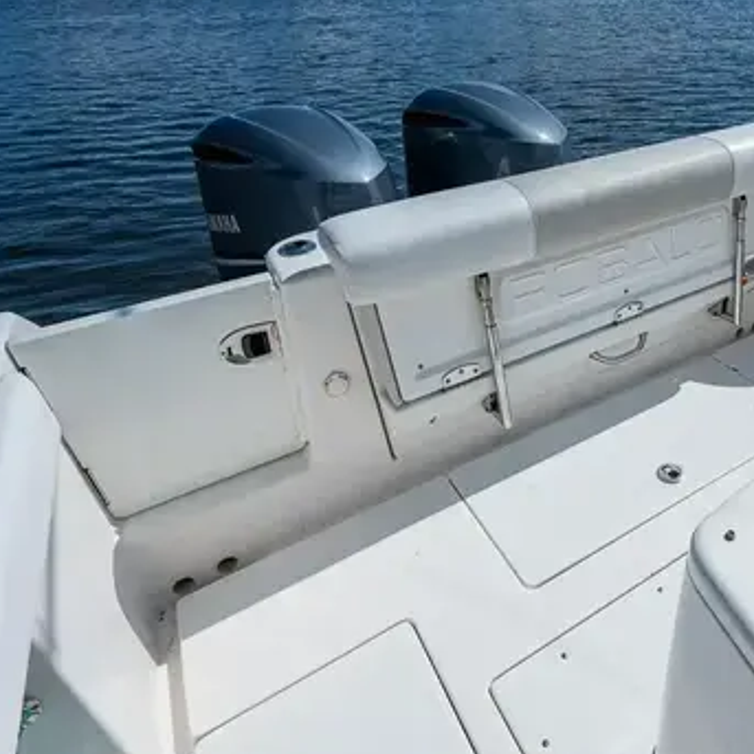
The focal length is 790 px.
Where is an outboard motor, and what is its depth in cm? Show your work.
Location: (280, 179)
Opposite edges: (205, 207), (372, 143)
Apparent size = √((372 - 205)² + (207 - 143)²) = 179 px
Real size ≈ 65.7 cm
Depth = focal length × real size / apparent size = 790 × 65.7 / 179 = 290.0 cm
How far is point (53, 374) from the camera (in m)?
1.959
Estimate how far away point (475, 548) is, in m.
2.374
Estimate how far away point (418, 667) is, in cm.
207.1
